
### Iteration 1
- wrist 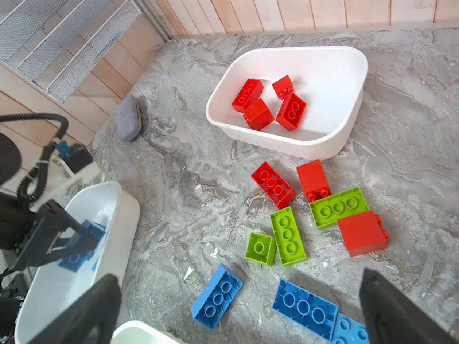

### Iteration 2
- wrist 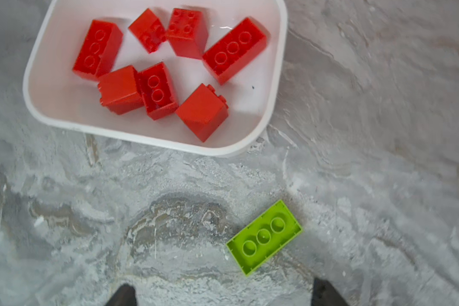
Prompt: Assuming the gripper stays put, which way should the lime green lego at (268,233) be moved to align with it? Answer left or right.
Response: Left.

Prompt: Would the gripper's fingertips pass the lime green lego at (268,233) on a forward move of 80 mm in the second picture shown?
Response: No.

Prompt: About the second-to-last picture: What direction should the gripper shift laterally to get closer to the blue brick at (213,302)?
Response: Left.

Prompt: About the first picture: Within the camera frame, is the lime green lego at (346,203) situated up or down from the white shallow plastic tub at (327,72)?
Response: Down.

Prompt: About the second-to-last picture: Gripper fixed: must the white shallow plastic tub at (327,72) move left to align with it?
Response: Yes.

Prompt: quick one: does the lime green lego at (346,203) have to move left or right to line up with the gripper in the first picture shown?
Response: Left.

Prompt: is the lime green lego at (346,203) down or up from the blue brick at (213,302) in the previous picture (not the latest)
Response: Up.

